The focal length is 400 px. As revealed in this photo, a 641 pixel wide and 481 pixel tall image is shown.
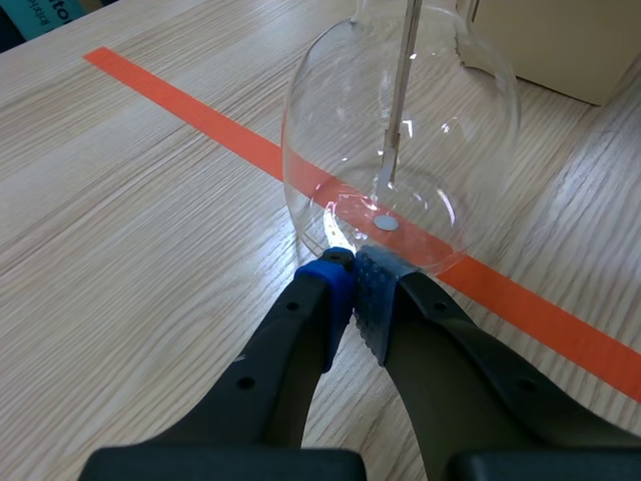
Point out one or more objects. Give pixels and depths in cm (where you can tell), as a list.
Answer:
- glass flask [331,120]
- orange tape [201,114]: 25.6 cm

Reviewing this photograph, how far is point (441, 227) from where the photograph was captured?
19.5 centimetres

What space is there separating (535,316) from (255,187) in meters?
0.151

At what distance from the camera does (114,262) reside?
0.638 ft

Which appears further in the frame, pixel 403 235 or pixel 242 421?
pixel 403 235

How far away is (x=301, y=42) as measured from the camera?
0.299 meters

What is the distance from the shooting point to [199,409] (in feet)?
0.234

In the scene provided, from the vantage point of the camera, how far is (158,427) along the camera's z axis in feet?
0.494

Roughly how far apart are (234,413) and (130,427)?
0.353ft

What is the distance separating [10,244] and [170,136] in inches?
4.12

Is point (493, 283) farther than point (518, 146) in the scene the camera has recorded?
No

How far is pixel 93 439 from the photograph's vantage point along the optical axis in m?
0.150

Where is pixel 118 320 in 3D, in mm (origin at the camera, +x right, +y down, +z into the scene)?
(-93, 32, 177)

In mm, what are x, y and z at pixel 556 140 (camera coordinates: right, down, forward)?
(136, -64, 229)

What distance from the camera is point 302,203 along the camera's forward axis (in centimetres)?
20.4

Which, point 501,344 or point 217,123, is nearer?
point 501,344

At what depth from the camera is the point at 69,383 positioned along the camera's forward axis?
162 millimetres

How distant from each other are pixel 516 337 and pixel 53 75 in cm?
35.3
